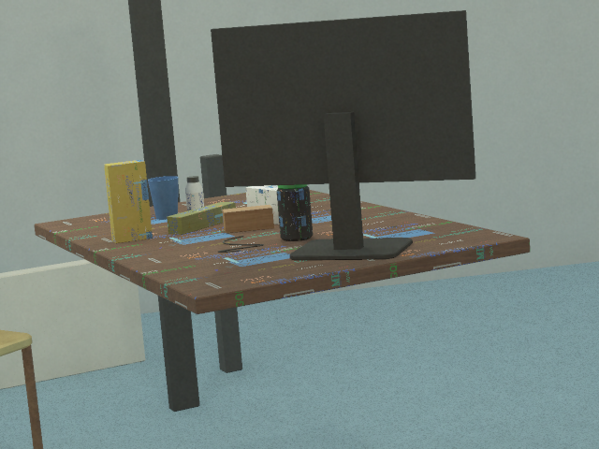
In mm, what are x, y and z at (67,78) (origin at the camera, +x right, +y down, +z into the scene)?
(-990, -626, 5785)

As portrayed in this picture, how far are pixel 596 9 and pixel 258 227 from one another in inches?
138.79

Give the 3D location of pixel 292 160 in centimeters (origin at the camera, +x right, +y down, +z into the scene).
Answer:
(-1.4, -12.9, 271.4)

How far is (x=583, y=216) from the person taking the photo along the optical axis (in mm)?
6256

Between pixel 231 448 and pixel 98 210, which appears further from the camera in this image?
pixel 98 210

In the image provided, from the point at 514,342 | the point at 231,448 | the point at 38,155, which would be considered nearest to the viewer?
the point at 231,448

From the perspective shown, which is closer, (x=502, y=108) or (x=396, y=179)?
(x=396, y=179)

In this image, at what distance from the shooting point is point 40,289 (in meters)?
4.99

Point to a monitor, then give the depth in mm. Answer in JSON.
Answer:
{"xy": [345, 112], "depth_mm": 2649}

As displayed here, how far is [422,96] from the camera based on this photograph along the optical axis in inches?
102.53

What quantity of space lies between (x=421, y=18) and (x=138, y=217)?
0.84 metres

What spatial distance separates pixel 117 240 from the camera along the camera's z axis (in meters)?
3.02

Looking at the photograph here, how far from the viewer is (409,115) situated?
103.13 inches

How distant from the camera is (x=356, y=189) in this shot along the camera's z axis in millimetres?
2656

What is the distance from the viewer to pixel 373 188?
6.08 metres

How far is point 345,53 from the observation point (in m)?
2.64

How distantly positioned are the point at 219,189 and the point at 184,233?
5.838ft

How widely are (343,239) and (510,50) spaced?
3594mm
